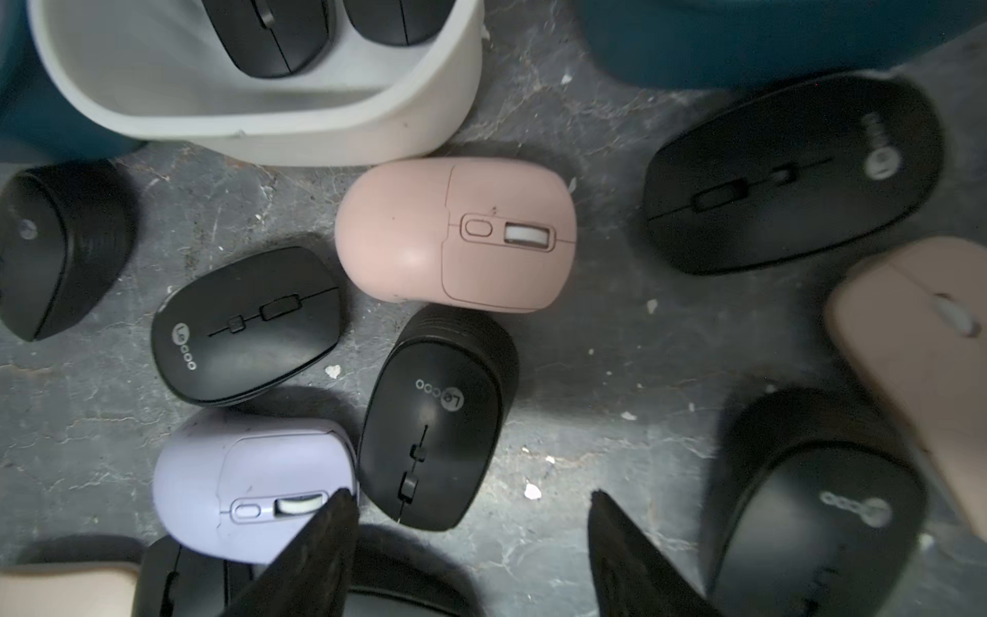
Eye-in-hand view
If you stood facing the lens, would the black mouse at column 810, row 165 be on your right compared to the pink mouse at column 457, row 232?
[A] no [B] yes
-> A
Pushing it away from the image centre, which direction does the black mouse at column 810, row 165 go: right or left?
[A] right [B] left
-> A
